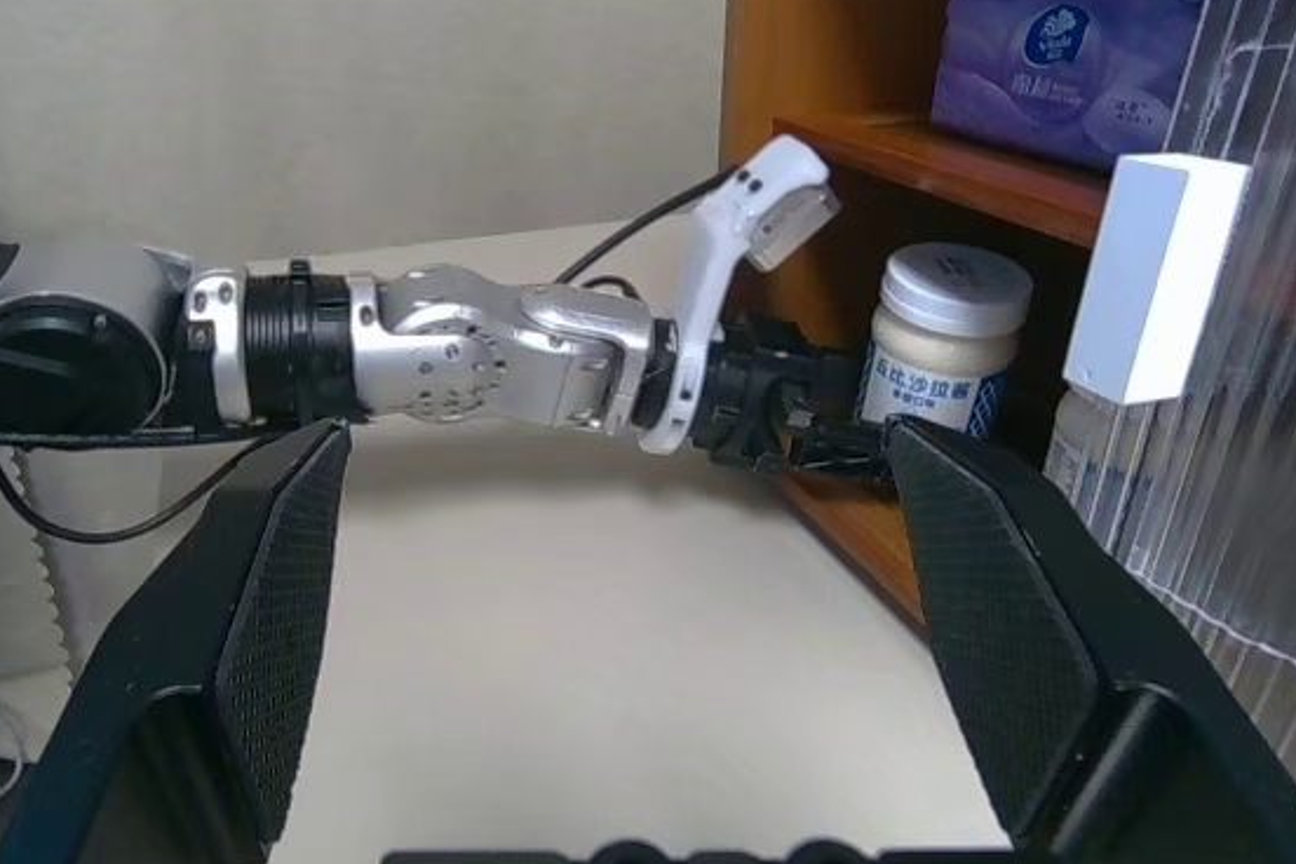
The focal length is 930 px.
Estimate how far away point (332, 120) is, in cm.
90.1
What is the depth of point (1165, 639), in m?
0.070
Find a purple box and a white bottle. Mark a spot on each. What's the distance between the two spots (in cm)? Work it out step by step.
Purple box: pixel (1064, 62), depth ≈ 29.2 cm
White bottle: pixel (956, 301), depth ≈ 31.2 cm
Offset in the image plane ≈ 7.9 cm
Depth offset = 31.2 - 29.2 = 2.0 cm
Distance = sqrt(offset in the image plane^2 + depth offset^2) = sqrt(7.9^2 + 2.0^2) = 8.1 cm
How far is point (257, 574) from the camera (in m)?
0.077
